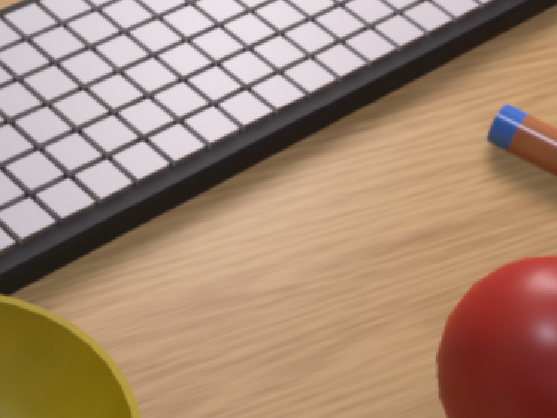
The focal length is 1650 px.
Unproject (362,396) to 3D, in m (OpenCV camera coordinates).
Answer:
(0.030, 0.068, 0.602)

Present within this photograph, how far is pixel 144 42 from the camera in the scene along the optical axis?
2.313 feet

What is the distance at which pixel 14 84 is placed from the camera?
672mm

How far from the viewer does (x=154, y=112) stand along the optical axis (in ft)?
2.207

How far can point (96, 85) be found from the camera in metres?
0.679

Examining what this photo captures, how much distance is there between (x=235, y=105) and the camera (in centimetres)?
68.4

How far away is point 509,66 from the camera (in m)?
0.760

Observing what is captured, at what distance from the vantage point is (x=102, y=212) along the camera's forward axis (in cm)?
63.0

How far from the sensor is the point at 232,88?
0.691 meters

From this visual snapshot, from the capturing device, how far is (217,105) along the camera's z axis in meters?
0.687
